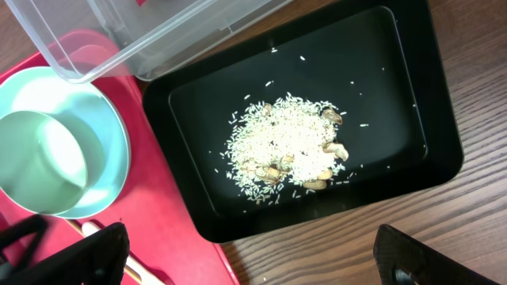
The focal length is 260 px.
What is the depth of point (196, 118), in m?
0.291
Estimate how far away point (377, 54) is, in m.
0.253
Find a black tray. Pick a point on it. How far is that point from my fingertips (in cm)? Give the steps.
Where the fingertips would meet: at (250, 236), depth ≈ 9.5 cm
Black tray: at (365, 40), depth ≈ 25.2 cm
Forward = object depth − fingertip depth = 25.2 − 9.5 = 15.7 cm
Right of the fingertips ≈ 11.3 cm
Down from the fingertips ≈ -13.5 cm
Straight-line distance = √(forward² + right² + down²) = √(15.7² + 11.3² + (-13.5)²) = 23.6 cm
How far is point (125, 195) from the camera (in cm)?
32.7
